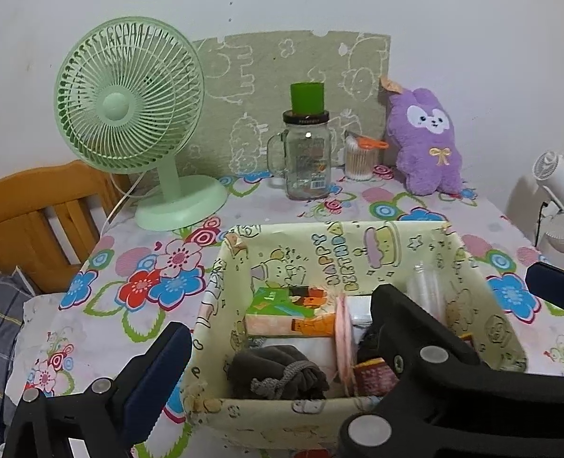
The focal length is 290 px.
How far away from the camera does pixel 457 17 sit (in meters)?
0.407

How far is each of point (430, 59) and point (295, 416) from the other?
2.103 ft

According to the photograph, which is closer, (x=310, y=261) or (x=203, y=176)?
(x=310, y=261)

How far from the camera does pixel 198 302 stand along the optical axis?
0.305 m

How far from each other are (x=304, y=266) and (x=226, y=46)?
0.440 metres

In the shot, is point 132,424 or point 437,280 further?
point 437,280

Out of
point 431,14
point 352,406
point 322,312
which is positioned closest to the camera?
point 352,406

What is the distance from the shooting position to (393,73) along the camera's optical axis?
492 mm

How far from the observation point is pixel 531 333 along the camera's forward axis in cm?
21.3

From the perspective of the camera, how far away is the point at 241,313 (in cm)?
23.0

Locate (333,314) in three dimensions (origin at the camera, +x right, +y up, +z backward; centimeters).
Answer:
(3.8, -6.4, -21.0)

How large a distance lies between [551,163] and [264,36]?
69.7 centimetres

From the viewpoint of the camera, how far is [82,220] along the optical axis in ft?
1.914

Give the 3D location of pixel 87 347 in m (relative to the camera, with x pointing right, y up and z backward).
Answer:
(-0.224, -0.128, -0.254)

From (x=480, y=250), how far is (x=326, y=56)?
1.409 feet

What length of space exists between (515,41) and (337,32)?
45.9 centimetres

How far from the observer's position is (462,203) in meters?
0.445

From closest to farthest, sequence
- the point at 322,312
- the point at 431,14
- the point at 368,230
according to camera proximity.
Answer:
the point at 322,312 → the point at 368,230 → the point at 431,14

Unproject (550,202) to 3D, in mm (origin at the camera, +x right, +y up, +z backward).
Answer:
(671, 80, -497)

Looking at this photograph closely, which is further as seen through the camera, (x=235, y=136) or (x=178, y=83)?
(x=235, y=136)

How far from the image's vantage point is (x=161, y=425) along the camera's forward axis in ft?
0.620

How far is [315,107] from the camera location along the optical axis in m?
0.407

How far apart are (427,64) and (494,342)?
0.561 m
